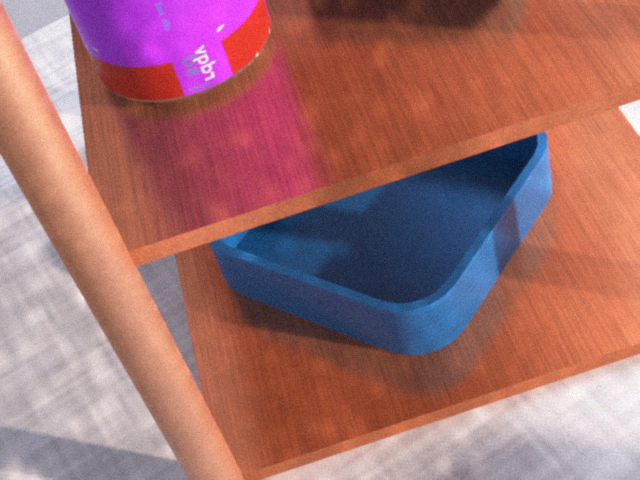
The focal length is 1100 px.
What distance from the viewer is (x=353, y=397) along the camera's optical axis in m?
0.496

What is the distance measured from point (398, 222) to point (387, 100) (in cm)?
16.4

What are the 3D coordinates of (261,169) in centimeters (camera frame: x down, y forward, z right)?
(-2.5, 39.3, -2.1)

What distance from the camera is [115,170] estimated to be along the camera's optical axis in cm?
41.1

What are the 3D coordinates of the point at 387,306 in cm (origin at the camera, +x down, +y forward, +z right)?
(2.9, 48.6, 3.0)

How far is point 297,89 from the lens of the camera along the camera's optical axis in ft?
1.378

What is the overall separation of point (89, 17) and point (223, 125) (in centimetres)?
6.3

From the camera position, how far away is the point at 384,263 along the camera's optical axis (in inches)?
21.42

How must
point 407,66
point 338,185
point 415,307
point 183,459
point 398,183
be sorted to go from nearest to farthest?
point 338,185
point 407,66
point 183,459
point 415,307
point 398,183

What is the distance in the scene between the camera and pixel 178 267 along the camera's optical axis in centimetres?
57.9

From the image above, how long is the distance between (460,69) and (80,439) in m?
0.258

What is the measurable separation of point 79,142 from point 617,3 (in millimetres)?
380

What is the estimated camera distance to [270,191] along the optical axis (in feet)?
1.258

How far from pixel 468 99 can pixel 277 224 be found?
0.206m

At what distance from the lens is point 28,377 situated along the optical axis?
55.9 centimetres

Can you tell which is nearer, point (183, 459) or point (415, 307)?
point (183, 459)

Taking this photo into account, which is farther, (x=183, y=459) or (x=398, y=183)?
(x=398, y=183)

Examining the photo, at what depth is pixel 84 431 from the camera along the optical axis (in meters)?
0.527

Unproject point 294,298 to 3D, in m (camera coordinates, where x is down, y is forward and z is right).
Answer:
(0.028, 0.525, -0.012)

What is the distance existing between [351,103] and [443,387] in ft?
0.488

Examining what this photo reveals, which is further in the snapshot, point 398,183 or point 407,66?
point 398,183

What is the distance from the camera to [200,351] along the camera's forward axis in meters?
0.535

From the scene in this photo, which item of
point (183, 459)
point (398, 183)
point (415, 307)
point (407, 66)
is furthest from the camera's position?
point (398, 183)
